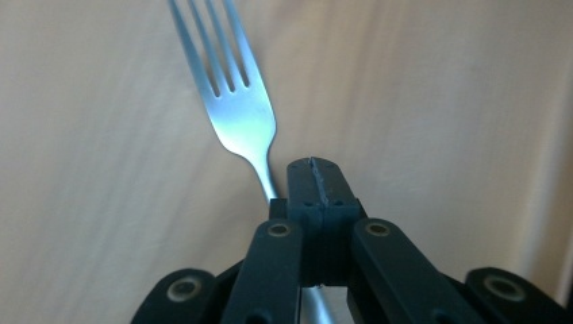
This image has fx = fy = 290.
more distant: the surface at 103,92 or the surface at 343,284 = surface at 103,92
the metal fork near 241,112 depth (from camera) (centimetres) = 11.6
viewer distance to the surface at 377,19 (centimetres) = 12.2
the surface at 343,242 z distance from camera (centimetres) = 7.7
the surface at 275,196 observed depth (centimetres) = 11.2
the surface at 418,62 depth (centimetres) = 12.3
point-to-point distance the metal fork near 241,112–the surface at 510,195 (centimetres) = 11.7
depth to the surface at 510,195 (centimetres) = 12.2
